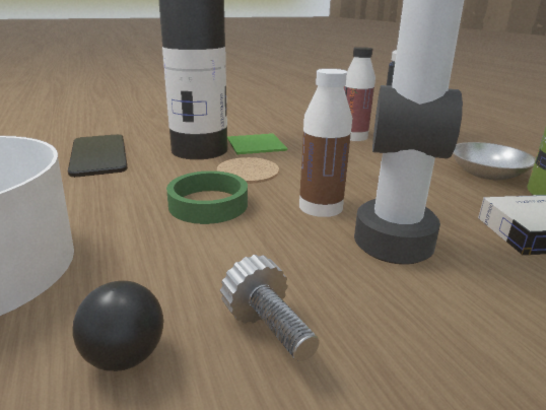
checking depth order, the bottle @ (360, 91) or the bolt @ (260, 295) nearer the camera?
bolt
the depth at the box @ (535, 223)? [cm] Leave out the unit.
40.9
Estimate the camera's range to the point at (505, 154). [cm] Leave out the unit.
61.0
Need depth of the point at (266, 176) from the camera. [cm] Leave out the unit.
55.5
